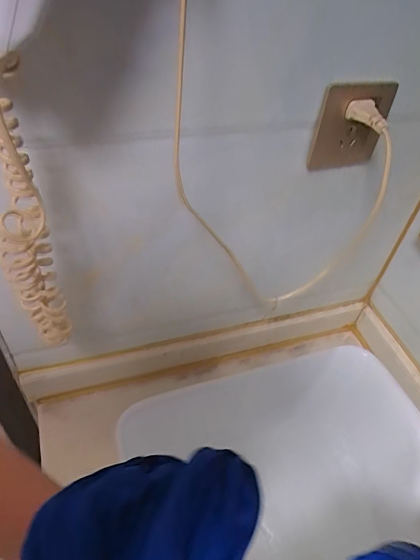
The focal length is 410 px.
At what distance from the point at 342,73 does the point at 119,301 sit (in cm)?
37.3

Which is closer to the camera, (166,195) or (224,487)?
(224,487)

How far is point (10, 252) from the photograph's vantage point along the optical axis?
0.352 metres

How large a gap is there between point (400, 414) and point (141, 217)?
43.2 centimetres

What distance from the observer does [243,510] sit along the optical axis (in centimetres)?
27.5

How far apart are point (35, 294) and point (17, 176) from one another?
136 millimetres

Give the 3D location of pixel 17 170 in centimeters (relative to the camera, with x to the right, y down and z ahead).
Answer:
(-15.2, -8.7, 32.9)

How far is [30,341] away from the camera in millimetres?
551

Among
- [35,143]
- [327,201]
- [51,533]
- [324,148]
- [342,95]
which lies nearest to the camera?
[51,533]

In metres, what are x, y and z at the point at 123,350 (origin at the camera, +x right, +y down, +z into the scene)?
(-0.129, 0.106, 0.623)

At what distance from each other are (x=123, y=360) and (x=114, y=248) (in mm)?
219

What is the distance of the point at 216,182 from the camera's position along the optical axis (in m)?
0.478

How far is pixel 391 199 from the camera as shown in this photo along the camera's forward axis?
57.7 centimetres

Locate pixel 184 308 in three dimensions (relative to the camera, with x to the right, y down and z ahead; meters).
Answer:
(-0.037, 0.042, 0.614)

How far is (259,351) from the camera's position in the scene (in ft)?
2.450

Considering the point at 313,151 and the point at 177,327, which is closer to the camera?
the point at 313,151

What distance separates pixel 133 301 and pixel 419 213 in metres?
0.453

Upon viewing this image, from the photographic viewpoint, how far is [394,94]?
0.458 metres

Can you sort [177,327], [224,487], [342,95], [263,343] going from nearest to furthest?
[224,487]
[342,95]
[177,327]
[263,343]

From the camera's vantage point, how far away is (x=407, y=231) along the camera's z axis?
65.6 cm

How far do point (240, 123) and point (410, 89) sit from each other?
0.203 m

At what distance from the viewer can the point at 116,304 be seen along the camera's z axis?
55.8 cm

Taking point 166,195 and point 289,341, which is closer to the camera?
point 166,195
